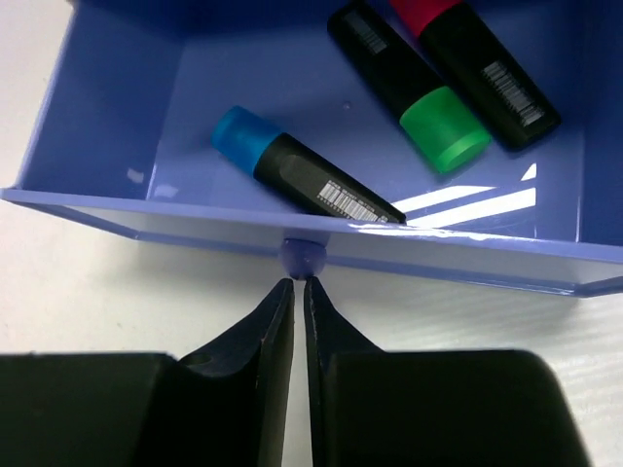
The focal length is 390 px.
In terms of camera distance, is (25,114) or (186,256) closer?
(186,256)

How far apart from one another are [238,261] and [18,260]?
0.15 meters

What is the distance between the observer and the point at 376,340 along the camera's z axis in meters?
0.18

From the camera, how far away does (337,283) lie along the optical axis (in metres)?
0.19

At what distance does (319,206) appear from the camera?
0.18m

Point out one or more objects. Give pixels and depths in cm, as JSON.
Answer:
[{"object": "open drawer", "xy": [97, 126], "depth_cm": 18.2}]

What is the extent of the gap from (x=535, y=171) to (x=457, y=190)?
0.114 ft

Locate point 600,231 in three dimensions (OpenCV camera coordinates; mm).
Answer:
(114, -2, 151)

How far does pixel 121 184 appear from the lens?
199 millimetres

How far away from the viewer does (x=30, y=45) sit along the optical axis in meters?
0.29

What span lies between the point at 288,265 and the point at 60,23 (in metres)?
0.28

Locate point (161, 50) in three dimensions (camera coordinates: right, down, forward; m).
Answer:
(-0.087, -0.107, 0.218)

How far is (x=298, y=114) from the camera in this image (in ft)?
0.69

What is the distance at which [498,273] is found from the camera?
5.90 inches

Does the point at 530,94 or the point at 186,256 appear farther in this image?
the point at 186,256

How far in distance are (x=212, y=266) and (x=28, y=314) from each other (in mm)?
124

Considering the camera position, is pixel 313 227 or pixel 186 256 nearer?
pixel 313 227

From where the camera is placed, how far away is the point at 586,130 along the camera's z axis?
16.8 centimetres
